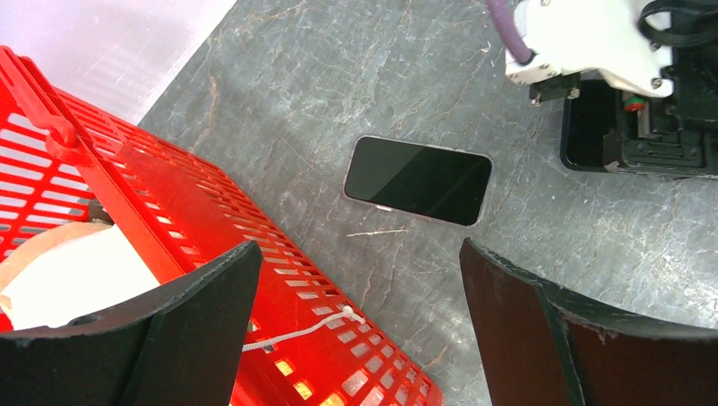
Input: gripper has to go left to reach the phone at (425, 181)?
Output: No.
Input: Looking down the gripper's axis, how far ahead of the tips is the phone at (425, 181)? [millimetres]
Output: 172 mm.
